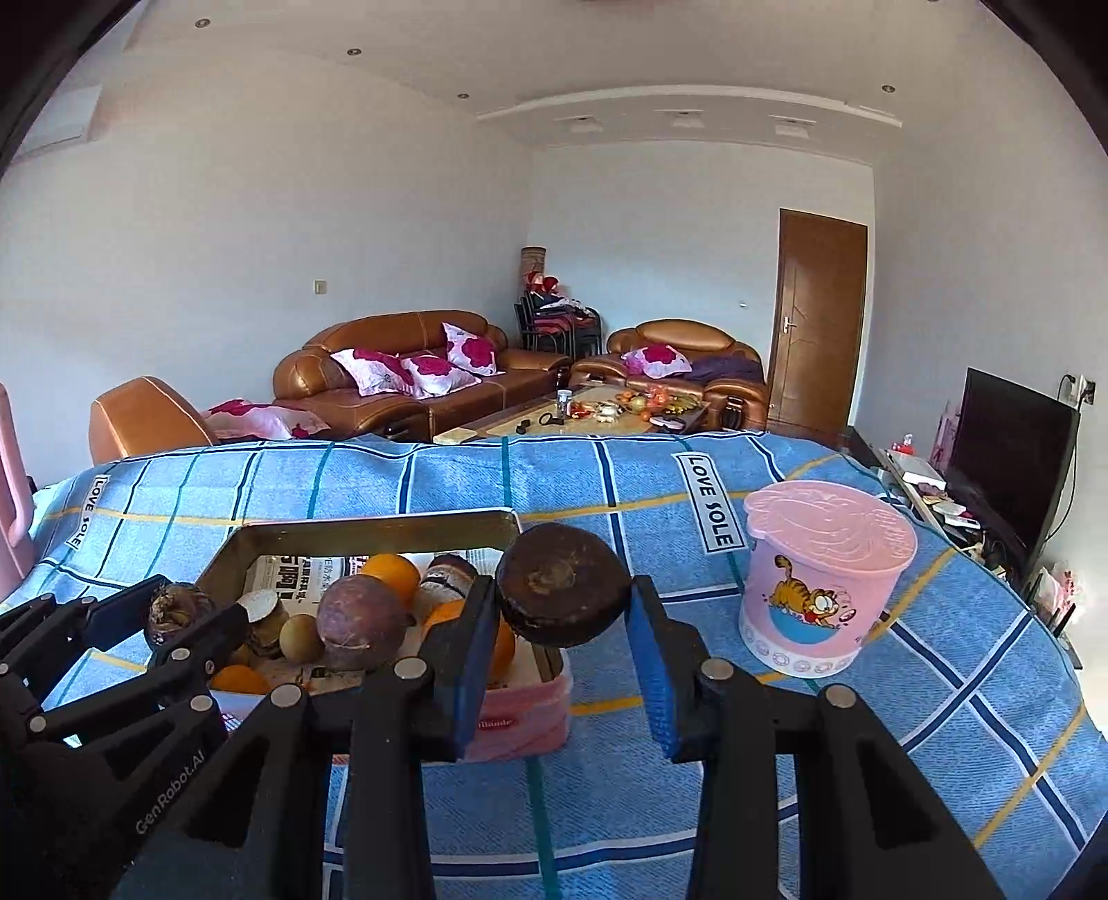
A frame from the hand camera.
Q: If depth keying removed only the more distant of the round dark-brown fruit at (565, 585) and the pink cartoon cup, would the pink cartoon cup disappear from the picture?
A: yes
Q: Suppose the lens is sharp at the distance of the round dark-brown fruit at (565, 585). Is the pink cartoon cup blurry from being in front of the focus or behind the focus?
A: behind the focus
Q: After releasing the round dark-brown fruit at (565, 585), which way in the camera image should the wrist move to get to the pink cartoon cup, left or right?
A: right
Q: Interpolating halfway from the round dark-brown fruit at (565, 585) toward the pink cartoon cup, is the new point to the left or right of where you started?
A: right
